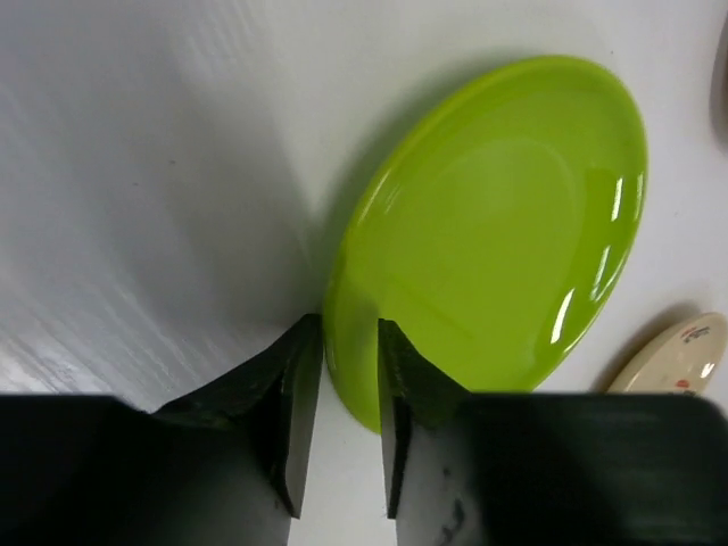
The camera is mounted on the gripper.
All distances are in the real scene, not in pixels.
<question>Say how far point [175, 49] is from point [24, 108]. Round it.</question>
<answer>0.03 meters.</answer>
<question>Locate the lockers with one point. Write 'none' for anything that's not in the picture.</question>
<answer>none</answer>
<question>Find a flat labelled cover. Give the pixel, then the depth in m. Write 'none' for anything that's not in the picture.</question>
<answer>none</answer>
